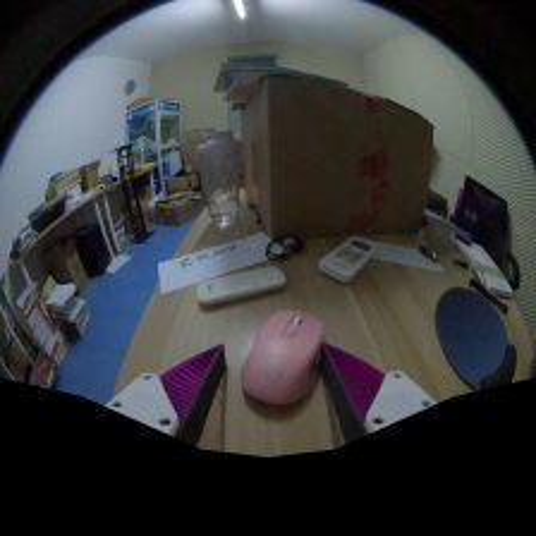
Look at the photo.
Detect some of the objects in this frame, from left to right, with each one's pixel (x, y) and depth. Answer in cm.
- cardboard box: [178, 209]; 226.1 cm
- cardboard box: [180, 183]; 265.5 cm
- cardboard box: [190, 139]; 258.9 cm
- clear plastic bottle: [218, 154]; 36.8 cm
- white paper sheet: [228, 257]; 35.8 cm
- white remote control: [250, 283]; 27.9 cm
- pink computer mouse: [281, 362]; 14.4 cm
- cardboard box: [321, 159]; 31.6 cm
- white calculator: [345, 262]; 30.8 cm
- white paper sheet: [384, 252]; 36.3 cm

